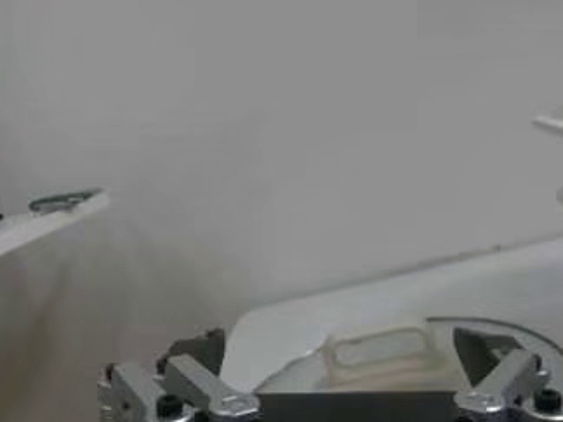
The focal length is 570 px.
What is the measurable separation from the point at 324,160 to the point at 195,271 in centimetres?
24.2

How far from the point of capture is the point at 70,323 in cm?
86.9

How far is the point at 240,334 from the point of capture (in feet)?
2.308

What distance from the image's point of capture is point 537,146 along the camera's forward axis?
68.7 cm

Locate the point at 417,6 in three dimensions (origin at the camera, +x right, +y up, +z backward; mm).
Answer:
(166, 248, -680)

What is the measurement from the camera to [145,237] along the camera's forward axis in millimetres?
816

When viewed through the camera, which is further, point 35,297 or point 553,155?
point 35,297

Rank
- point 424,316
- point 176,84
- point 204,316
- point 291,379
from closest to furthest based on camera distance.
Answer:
1. point 291,379
2. point 424,316
3. point 176,84
4. point 204,316

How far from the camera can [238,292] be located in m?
0.806

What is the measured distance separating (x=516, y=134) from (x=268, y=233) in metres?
0.344

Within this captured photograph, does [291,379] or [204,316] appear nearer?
[291,379]

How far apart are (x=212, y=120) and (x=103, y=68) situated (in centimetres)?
16.5

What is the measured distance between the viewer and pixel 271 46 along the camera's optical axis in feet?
2.378

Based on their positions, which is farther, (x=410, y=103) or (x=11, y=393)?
(x=11, y=393)

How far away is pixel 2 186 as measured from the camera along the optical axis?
2.764 feet

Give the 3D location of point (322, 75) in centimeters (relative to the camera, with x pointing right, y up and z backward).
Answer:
(5.2, 17.2, -72.0)

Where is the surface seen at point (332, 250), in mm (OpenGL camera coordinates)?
(70, -53, -767)

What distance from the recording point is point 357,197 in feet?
2.445

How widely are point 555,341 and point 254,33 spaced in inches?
19.61

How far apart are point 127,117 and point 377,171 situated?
34.5cm

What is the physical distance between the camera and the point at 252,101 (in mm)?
745

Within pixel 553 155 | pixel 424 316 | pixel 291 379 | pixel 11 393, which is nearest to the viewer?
pixel 291 379

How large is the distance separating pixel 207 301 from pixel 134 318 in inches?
4.60
